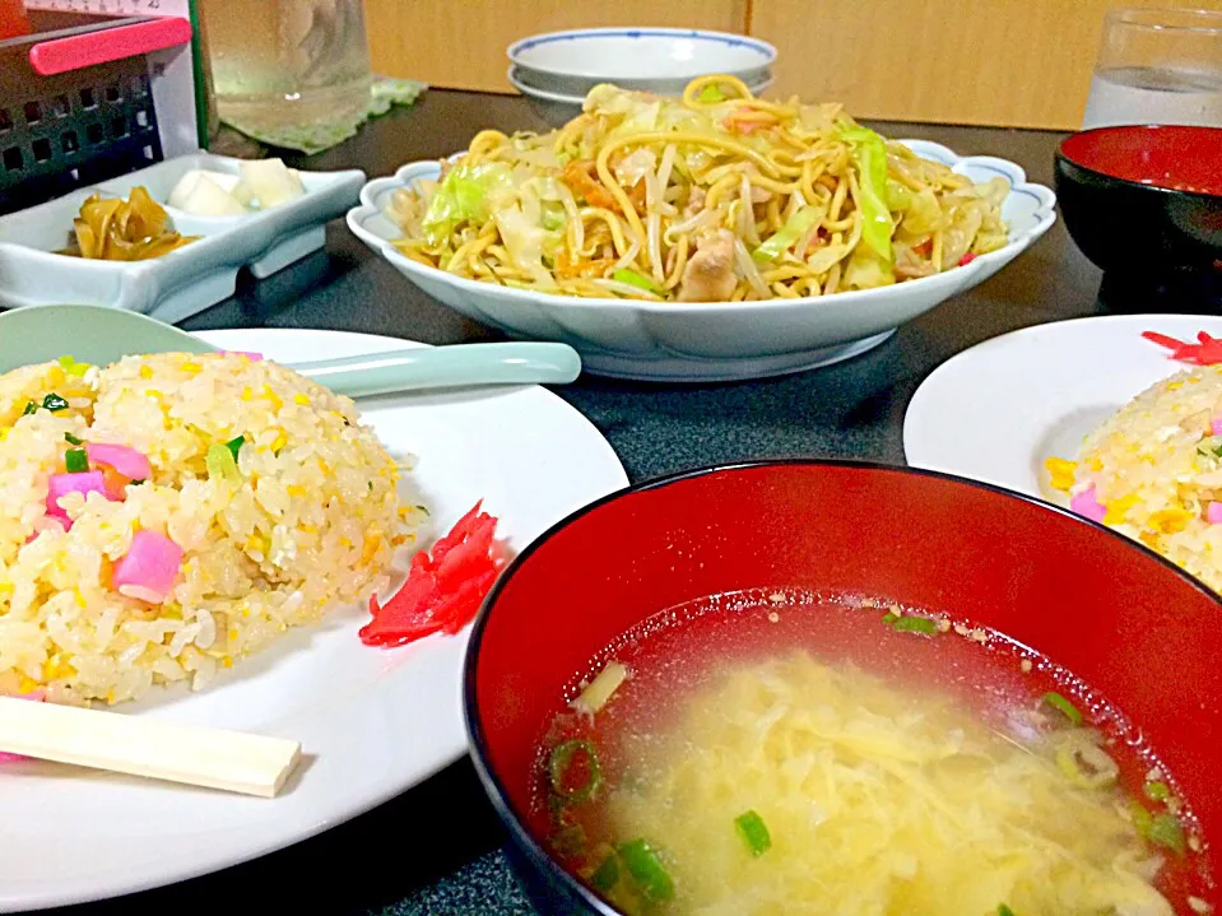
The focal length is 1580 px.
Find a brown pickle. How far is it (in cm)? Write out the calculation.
Position in the image: (124, 229)
Endpoints: (73, 229), (198, 236)
Apparent size = √((198 − 73)² + (236 − 229)²) = 125 px
Real size ≈ 4.8 cm
Distance from the camera = focal length × real size / apparent size = 1580 × 4.8 / 125 = 60.7 cm
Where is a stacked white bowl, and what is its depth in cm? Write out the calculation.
Position in the image: (628, 64)
Endpoints: (509, 74), (774, 54)
Apparent size = √((774 − 509)² + (74 − 54)²) = 266 px
Real size ≈ 14.0 cm
Distance from the camera = focal length × real size / apparent size = 1580 × 14.0 / 266 = 83.2 cm
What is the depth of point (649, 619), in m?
0.372
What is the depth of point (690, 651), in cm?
37.0
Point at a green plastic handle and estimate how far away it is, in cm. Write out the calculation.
Position in the image: (446, 368)
Endpoints: (291, 366), (579, 361)
Apparent size = √((579 − 291)² + (366 − 361)²) = 288 px
Real size ≈ 9.0 cm
Distance from the camera = focal length × real size / apparent size = 1580 × 9.0 / 288 = 49.4 cm
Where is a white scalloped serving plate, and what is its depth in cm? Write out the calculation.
Position in the image: (715, 324)
Endpoints: (379, 252), (1051, 222)
Apparent size = √((1051 − 379)² + (252 − 222)²) = 673 px
Real size ≈ 21.8 cm
Distance from the camera = focal length × real size / apparent size = 1580 × 21.8 / 673 = 51.2 cm
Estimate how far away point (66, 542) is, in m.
0.404
